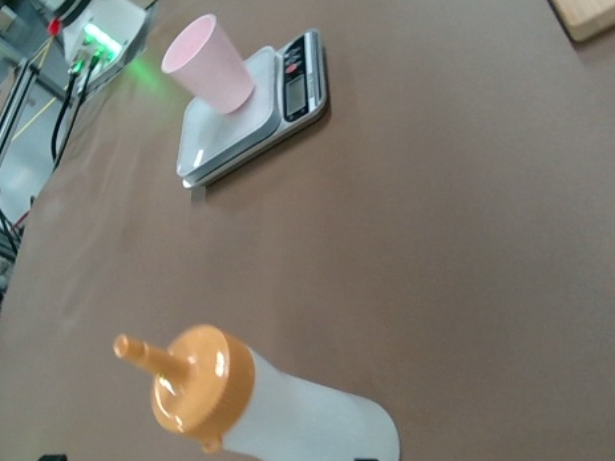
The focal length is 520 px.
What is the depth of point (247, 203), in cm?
55.6
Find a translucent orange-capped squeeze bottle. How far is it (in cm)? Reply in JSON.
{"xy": [217, 393], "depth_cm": 23.4}
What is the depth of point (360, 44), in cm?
55.2
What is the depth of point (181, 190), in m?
0.665
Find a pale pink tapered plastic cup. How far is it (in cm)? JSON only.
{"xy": [202, 59], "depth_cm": 52.3}
